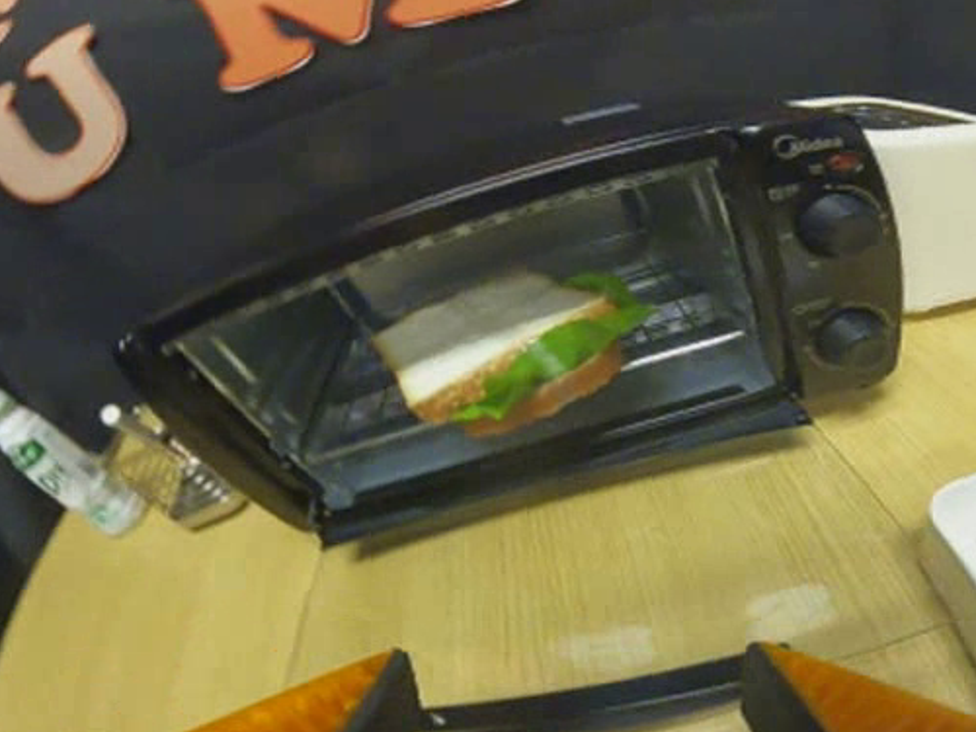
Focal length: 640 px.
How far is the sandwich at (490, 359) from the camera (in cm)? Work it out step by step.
True span ~ 11.8 cm
Opposite edges: (402, 397), (636, 298)
Span in the image = sqrt((636 - 402)**2 + (397 - 298)**2) = 254 px
Depth = focal length * true span / span in the image = 640 * 11.8 / 254 = 29.7 cm
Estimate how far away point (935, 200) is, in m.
0.302
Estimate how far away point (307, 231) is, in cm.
27.4
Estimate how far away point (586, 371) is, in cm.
27.9
